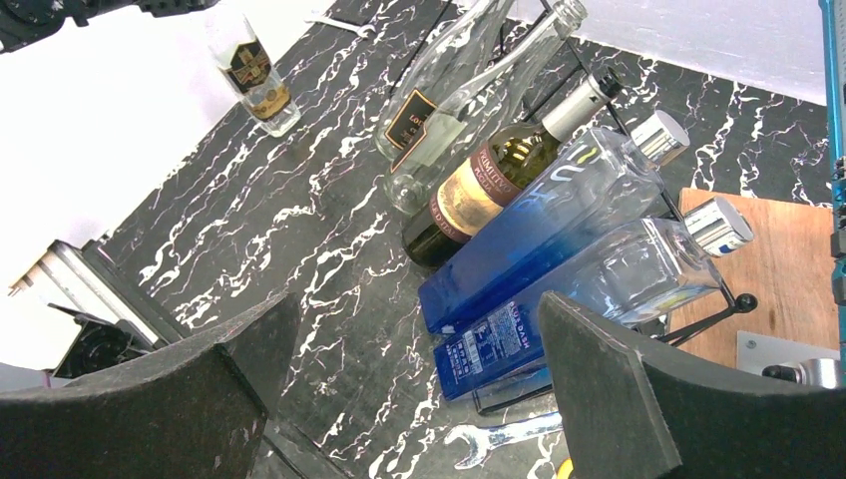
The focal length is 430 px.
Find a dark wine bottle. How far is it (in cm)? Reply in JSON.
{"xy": [512, 157], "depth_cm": 41.7}
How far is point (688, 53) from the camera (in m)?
0.610
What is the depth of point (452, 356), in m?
0.443
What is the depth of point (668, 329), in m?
0.465
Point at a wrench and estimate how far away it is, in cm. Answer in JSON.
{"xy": [486, 438], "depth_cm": 46.1}
